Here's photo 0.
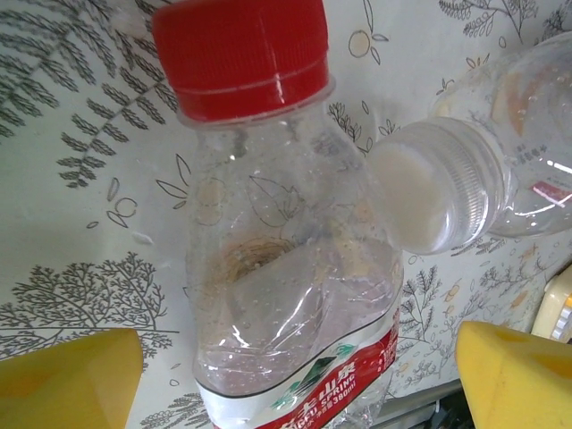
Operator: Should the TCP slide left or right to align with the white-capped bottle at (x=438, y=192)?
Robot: right
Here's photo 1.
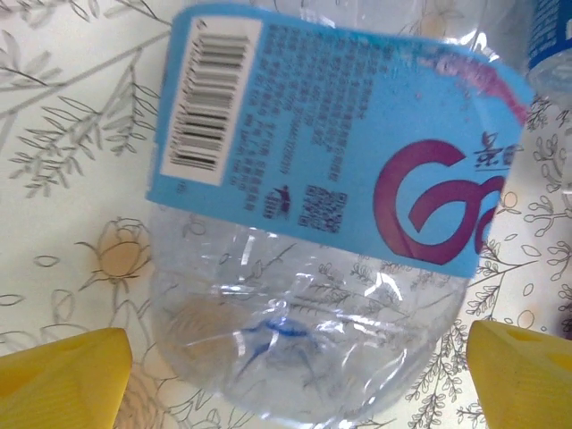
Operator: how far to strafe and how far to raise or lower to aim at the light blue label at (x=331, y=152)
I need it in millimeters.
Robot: right: 7, up: 52
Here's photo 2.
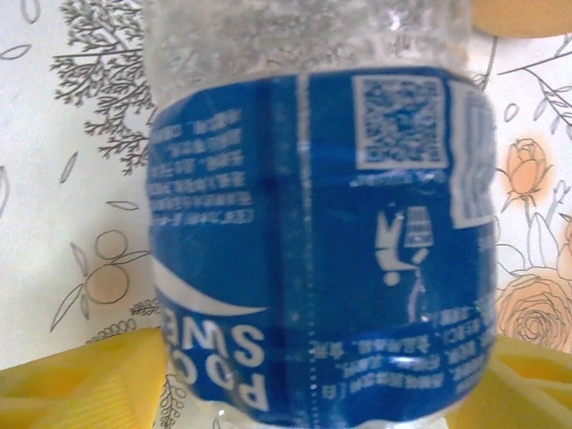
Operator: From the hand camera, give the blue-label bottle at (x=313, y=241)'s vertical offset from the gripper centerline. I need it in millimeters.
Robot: up: 47
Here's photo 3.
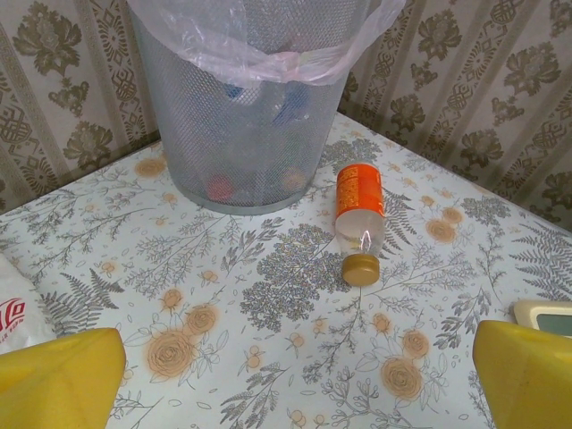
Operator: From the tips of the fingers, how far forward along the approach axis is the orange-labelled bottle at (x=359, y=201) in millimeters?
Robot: 301
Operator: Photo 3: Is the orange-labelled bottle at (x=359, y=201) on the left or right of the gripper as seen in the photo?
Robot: right
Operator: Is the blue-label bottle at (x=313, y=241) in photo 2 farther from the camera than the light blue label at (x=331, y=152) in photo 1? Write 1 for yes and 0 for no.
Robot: 0
